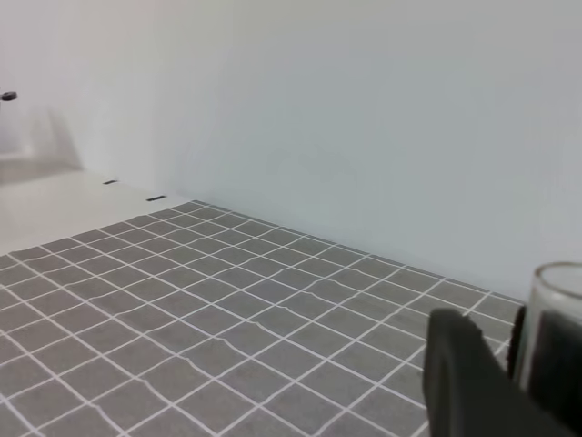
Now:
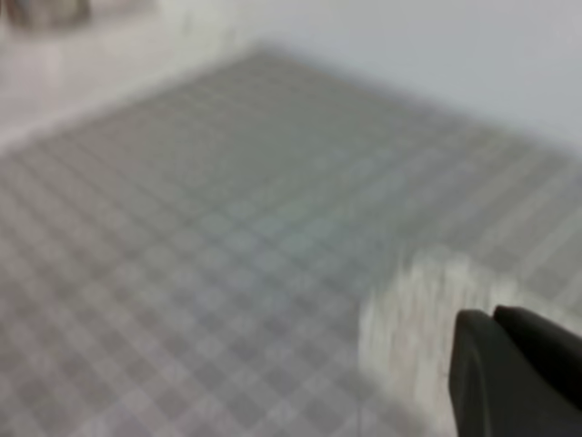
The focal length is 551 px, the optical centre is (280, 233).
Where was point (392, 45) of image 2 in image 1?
[356, 211]
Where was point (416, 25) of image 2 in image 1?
[387, 183]
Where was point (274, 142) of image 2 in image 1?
[194, 328]
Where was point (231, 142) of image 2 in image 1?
[127, 328]
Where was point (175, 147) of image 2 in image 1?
[36, 336]
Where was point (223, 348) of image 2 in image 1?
out of view
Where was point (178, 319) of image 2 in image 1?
out of view
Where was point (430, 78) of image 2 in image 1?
[409, 250]
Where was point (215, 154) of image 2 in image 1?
[98, 346]
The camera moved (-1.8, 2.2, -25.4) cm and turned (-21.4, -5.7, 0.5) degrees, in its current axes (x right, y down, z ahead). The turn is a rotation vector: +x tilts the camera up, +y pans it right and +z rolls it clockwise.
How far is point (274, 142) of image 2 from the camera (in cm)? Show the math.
In image 1: (194, 328)
Lens distortion: small
Corrected for the turn = (194, 328) rotated by (21.4, 5.7, -0.5) degrees = (250, 120)
Shift in x = 250 - 274 = -24 px
Pixels from centre = 250 - 280 = -30 px
Depth = (focal length × move right - pixels from centre × move ahead) / shift = (551 × (-1.8) - (-30) × (-25.4)) / (-24) = (-991.8 - 762) / (-24) = -1753.8 / (-24) = 73.1 cm
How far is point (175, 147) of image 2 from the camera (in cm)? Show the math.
In image 1: (36, 336)
Lens distortion: small
Corrected for the turn = (36, 336) rotated by (21.4, 5.7, -0.5) degrees = (99, 129)
Shift in x = 99 - 175 = -76 px
Pixels from centre = 99 - 280 = -181 px
Depth = (focal length × move right - pixels from centre × move ahead) / shift = (551 × (-1.8) - (-181) × (-25.4)) / (-76) = (-991.8 - 4597.4) / (-76) = -5589.2 / (-76) = 73.5 cm
